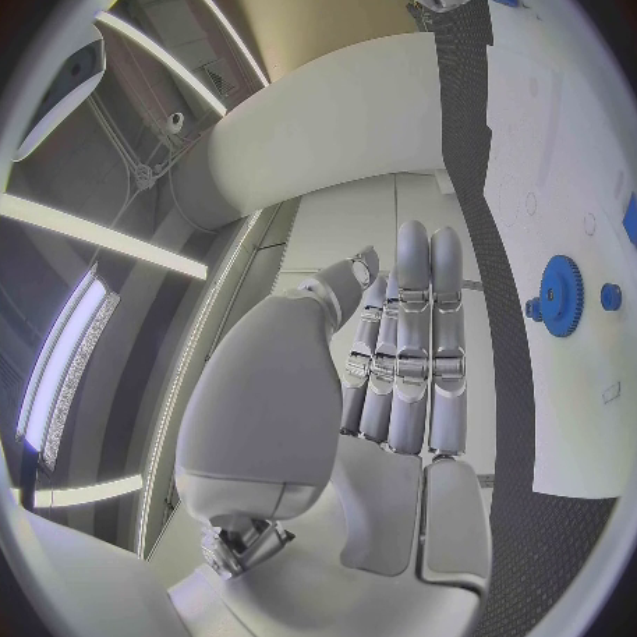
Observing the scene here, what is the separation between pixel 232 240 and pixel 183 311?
0.718 metres

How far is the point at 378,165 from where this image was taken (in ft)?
3.483

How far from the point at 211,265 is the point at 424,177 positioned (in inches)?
87.35

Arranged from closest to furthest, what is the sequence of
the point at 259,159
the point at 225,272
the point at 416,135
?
the point at 416,135, the point at 259,159, the point at 225,272

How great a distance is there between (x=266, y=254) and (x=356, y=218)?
100.1cm

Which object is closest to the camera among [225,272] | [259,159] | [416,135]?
[416,135]

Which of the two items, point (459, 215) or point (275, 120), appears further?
point (459, 215)

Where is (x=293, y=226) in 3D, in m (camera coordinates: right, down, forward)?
(-0.264, -0.772, 1.897)

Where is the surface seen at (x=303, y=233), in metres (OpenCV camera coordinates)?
(-0.152, -0.668, 1.793)

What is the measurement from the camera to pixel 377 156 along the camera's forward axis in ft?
3.356

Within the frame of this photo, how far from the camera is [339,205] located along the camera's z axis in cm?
176.7

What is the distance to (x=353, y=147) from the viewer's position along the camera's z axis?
101.3cm

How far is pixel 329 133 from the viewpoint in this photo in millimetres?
980

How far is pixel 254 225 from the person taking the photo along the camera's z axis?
2.045 m

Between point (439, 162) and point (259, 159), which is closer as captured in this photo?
point (439, 162)

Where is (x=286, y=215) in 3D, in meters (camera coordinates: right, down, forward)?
(-0.385, -0.988, 2.135)

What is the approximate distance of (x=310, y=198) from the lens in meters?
1.988

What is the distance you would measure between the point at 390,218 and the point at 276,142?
1.022m

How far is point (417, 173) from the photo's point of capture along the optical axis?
1544 millimetres

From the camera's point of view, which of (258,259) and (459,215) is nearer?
(459,215)

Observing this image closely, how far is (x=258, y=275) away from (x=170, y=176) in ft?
4.174

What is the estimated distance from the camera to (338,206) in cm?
176.4

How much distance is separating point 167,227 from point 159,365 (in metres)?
1.068
